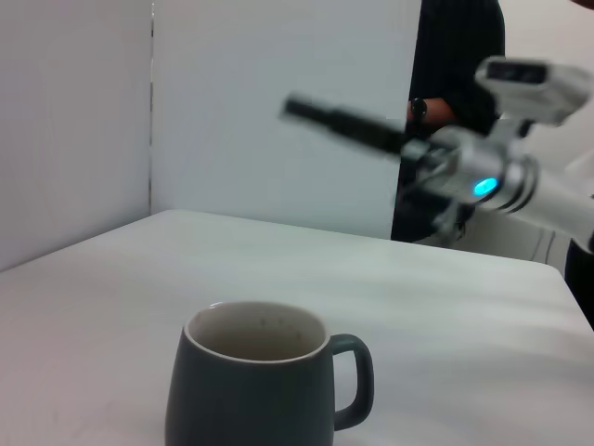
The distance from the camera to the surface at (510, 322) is 57.5cm.
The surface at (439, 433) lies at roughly 37.8cm from the camera.
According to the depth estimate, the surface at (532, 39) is 183.7cm from the camera.
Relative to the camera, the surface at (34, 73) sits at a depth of 63.2cm.
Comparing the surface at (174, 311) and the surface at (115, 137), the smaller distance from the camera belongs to the surface at (174, 311).
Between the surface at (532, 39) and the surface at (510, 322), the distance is 154.5cm.
